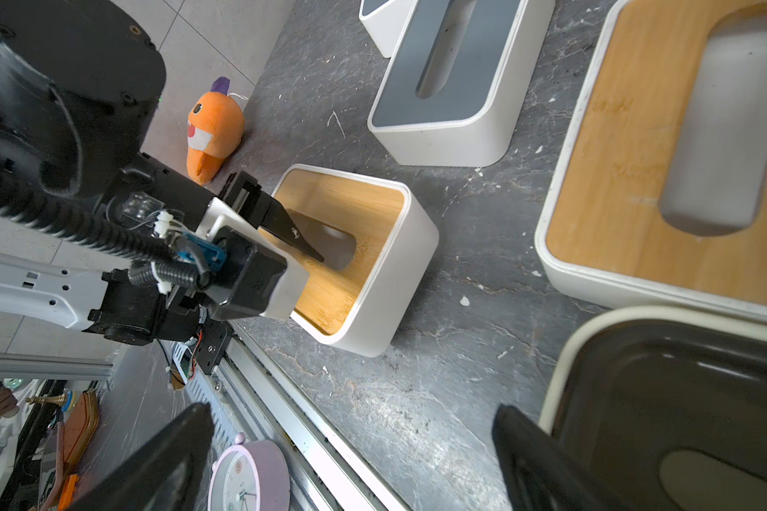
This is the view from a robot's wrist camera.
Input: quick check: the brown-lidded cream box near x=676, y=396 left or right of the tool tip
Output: right
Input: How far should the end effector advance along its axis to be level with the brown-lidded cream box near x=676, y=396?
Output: 2.0 cm
